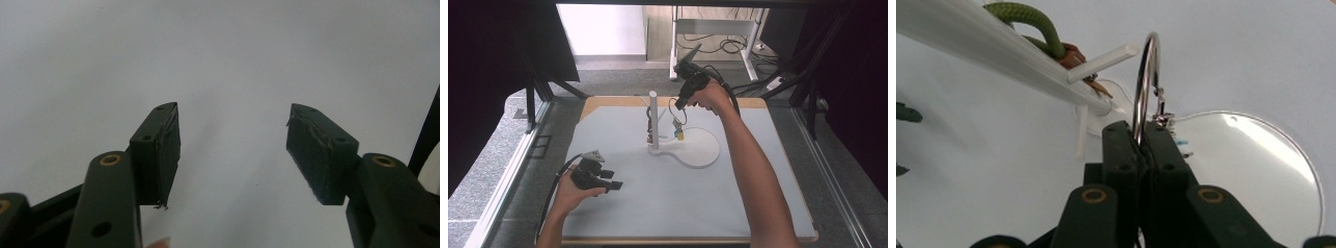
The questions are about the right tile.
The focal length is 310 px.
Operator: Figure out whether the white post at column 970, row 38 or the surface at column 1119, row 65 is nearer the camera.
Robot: The white post at column 970, row 38
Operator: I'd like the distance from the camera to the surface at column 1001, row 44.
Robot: 116mm
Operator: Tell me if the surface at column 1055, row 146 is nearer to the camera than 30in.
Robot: Yes
